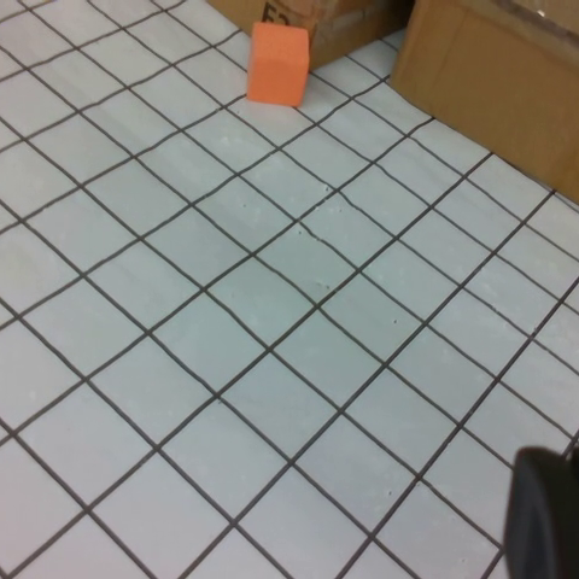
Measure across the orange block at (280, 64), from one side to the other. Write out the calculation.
Actual span ≈ 3.7 cm
Opposite edges: (250, 61), (308, 67)
Apparent span = √((308 − 250)² + (67 − 61)²) = 58 px
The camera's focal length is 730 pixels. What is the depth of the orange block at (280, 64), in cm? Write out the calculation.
Depth = focal length × actual span ÷ apparent span = 730 × 3.7 ÷ 58 = 46.6 cm
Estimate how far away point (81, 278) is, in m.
0.380
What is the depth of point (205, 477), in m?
0.332
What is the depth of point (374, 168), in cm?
47.7
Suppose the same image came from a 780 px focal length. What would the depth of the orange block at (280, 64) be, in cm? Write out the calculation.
Depth = focal length × actual span ÷ apparent span = 780 × 3.7 ÷ 58 = 49.8 cm
